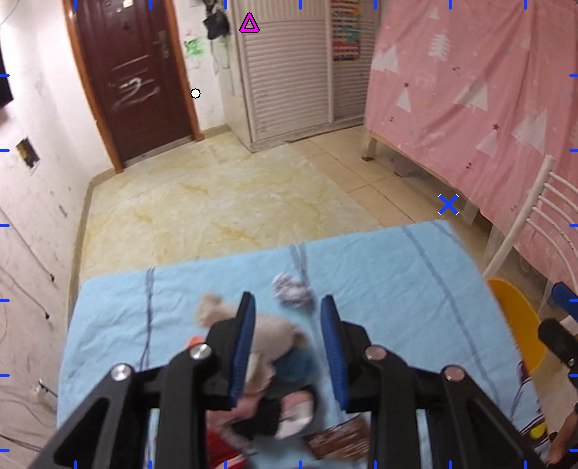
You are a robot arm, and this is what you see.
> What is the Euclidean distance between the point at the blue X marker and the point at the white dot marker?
roughly 2.19 m
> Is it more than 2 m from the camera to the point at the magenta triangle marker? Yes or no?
No.
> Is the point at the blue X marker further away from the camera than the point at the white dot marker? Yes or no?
No.
